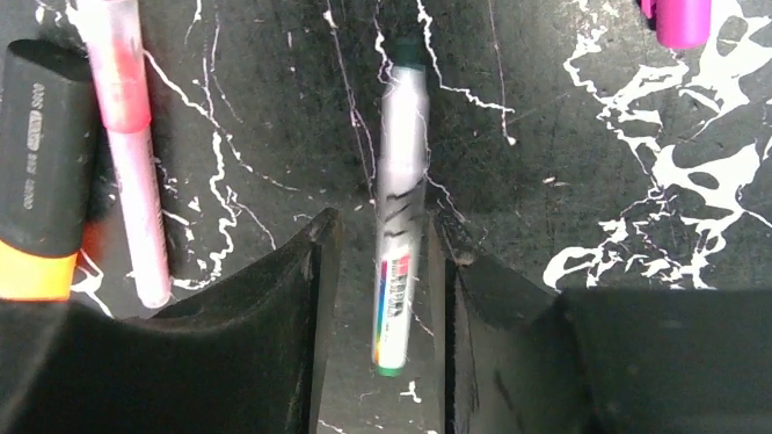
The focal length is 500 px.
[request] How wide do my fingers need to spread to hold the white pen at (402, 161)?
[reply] 1.4 cm
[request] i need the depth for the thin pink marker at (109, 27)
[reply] 12.2 cm
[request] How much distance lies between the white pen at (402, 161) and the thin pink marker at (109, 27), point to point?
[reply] 8.1 cm
